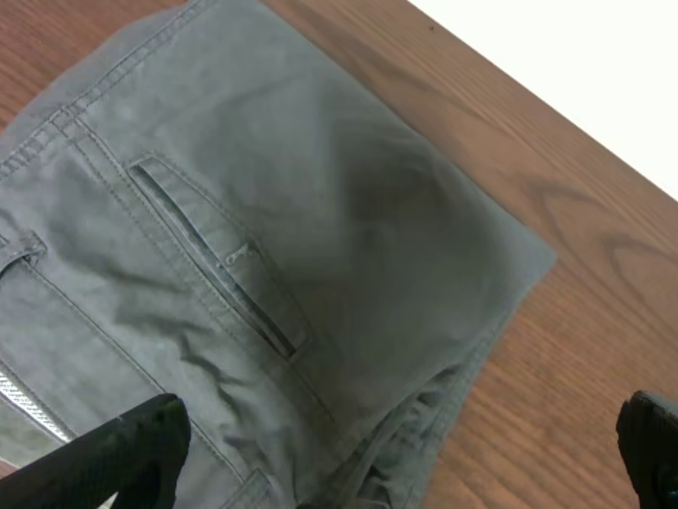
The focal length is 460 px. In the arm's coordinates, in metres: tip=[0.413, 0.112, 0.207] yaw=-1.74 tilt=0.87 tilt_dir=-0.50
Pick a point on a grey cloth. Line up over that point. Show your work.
Grey cloth: pixel (228, 248)
Where the gripper would land: (293, 420)
Error right in the image ≈ -0.042 m
Error up in the image ≈ 0.088 m
Image right, in the arm's axes = (cos(yaw), sin(yaw)) = (cos(-1.74), sin(-1.74)) = (-0.168, -0.986)
Image up, in the arm's axes = (-sin(yaw), cos(yaw)) = (0.986, -0.168)
Move = error right × image right + error up × image up = -0.042 × (-0.168, -0.986) + 0.088 × (0.986, -0.168) = (0.094, 0.027) m
Goal = tip + move = (0.413, 0.112) + (0.094, 0.027) = (0.507, 0.139) m
Distance to move = √(0.094² + 0.027²) = 0.098 m
Lined up before the move (within 0.02 m)? 0.098 ≥ 0.02, so no
